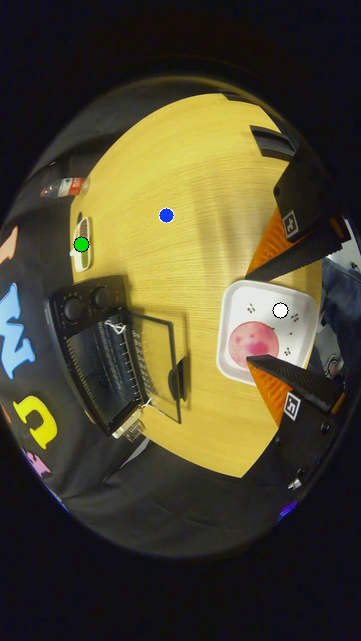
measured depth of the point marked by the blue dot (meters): 0.219
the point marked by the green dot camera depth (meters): 0.363
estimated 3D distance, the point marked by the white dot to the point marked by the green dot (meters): 0.579
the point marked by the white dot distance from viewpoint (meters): 0.172
